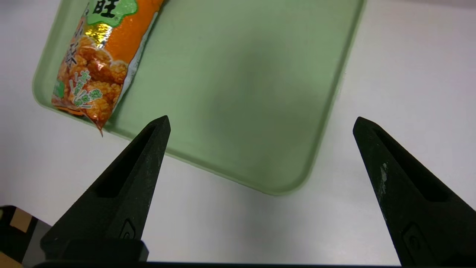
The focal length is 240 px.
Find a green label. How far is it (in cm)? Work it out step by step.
Pixel: (108, 12)
Edges: (87, 13), (133, 13)
Size in pixels = 133 - 87 = 46 px
True size: about 5.2 cm
Depth = focal length * true size / size in pixels = 240 * 5.2 / 46 = 27.1 cm
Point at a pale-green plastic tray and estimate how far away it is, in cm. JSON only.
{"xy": [242, 64], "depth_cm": 26.9}
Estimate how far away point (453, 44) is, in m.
0.22
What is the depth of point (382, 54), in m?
0.24
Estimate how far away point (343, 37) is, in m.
0.24
